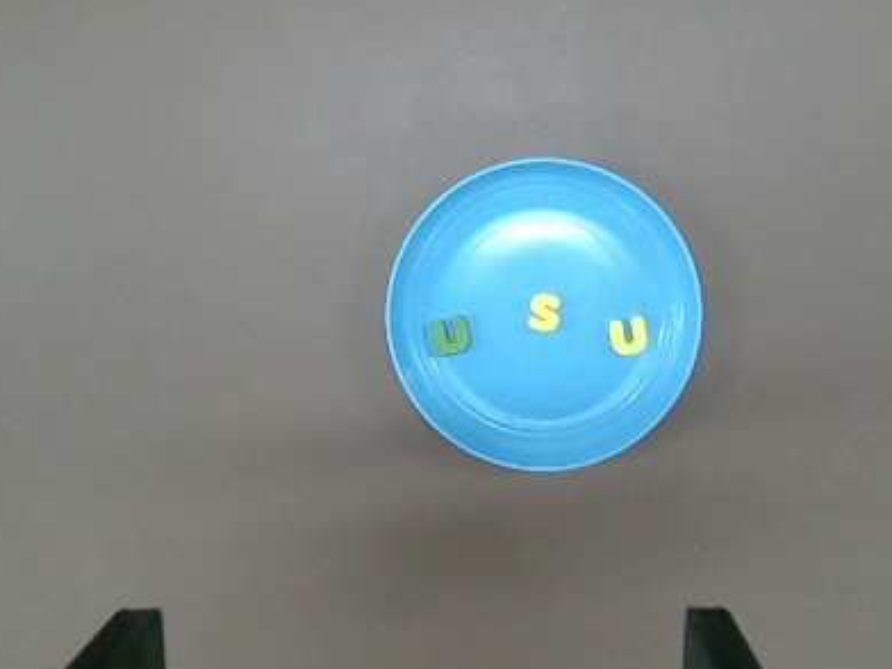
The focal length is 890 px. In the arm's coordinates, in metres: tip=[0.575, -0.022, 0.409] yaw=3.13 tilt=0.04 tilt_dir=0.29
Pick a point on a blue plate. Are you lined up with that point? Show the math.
Blue plate: pixel (544, 308)
Where the gripper would land: (494, 326)
Error right in the picture: about 0.033 m
Error up in the picture: about 0.011 m
Picture right, in the arm's axes = (cos(yaw), sin(yaw)) = (cos(3.13), sin(3.13)) = (-1.000, 0.012)
Picture up, in the arm's axes = (-sin(yaw), cos(yaw)) = (-0.012, -1.000)
Move = error right * picture right + error up * picture up = 0.033 * (-1.000, 0.012) + 0.011 * (-0.012, -1.000) = (-0.033, -0.011) m
Target = tip + move = (0.575, -0.022) + (-0.033, -0.011) = (0.542, -0.033) m
Length of the move = sqrt((-0.033)^2 + (-0.011)^2) = 0.035 m
Lined up (within 0.02 m)? 0.035 >= 0.02, so no
